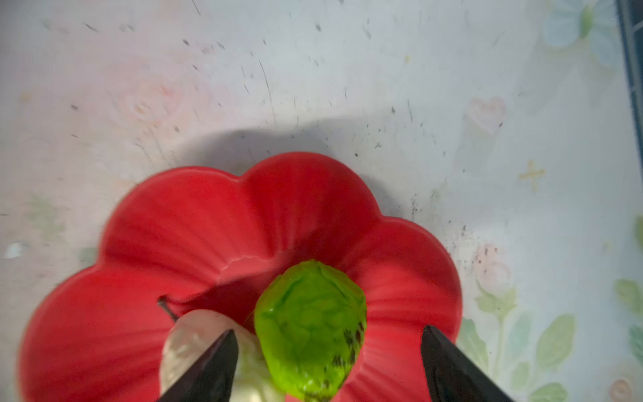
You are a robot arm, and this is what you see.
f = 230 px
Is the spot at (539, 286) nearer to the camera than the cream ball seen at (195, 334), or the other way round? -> The cream ball seen at (195, 334) is nearer the lens.
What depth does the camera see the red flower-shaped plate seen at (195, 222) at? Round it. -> Close to 16 centimeters.
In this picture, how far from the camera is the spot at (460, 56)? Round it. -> It's about 21 centimeters away.
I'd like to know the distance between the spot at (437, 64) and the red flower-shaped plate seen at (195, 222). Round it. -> About 24 centimeters apart.
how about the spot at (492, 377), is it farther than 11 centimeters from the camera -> Yes
